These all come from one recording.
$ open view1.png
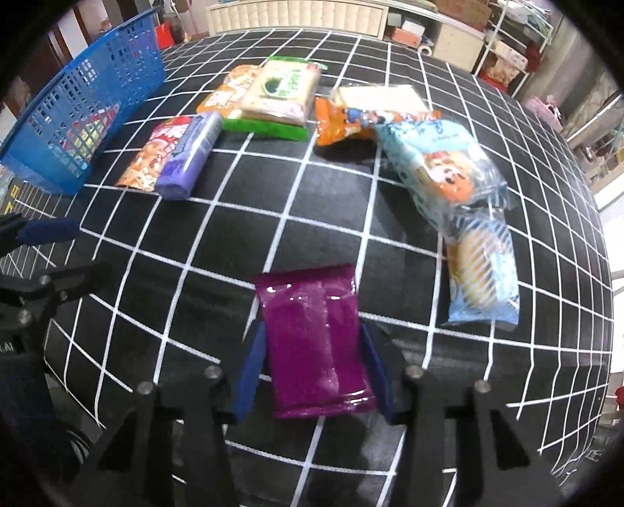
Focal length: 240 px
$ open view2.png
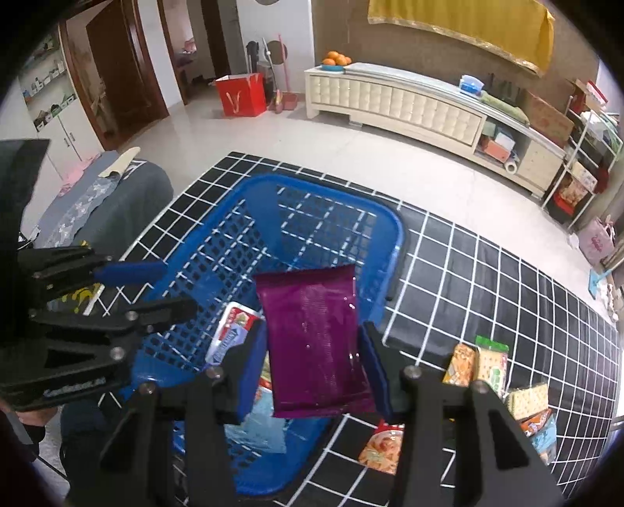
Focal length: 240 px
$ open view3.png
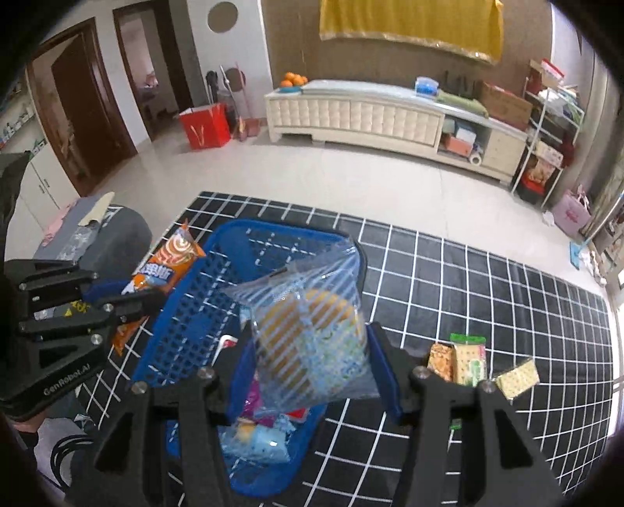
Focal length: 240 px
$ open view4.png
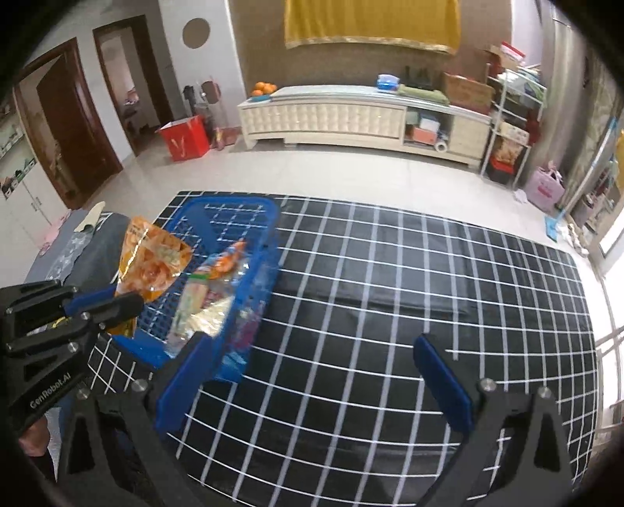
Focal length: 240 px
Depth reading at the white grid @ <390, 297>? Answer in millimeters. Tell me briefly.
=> 317 millimeters, roughly.
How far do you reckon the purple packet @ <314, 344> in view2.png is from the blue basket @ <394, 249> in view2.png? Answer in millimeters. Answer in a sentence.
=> The distance is about 96 millimeters.
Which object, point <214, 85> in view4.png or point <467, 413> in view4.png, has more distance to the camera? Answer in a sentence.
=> Point <214, 85> in view4.png is more distant.
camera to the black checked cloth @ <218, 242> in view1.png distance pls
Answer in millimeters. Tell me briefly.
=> Roughly 125 millimeters from the viewpoint.
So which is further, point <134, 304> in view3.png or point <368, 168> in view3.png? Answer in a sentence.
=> Point <368, 168> in view3.png, it's more distant.
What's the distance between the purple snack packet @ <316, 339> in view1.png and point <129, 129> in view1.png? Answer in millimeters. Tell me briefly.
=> roughly 266 millimeters
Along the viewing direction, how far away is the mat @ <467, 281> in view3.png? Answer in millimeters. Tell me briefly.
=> Somewhere near 299 millimeters.
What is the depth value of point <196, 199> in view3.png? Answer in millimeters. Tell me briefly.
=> 475 millimeters from the camera.
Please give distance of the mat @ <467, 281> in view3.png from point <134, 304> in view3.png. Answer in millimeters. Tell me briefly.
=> Somewhere around 390 millimeters.
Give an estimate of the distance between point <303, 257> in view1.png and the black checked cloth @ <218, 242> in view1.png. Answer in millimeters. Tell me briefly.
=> 48 millimeters
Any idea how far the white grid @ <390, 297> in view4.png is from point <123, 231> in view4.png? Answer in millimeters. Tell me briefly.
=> roughly 771 millimeters
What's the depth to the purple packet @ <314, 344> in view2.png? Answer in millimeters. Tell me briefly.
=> Roughly 109 millimeters from the viewpoint.
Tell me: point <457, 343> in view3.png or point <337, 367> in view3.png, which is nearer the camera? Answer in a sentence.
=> That's point <337, 367> in view3.png.
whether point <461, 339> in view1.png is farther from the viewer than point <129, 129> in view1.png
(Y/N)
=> N
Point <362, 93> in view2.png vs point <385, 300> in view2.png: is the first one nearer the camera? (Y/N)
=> N
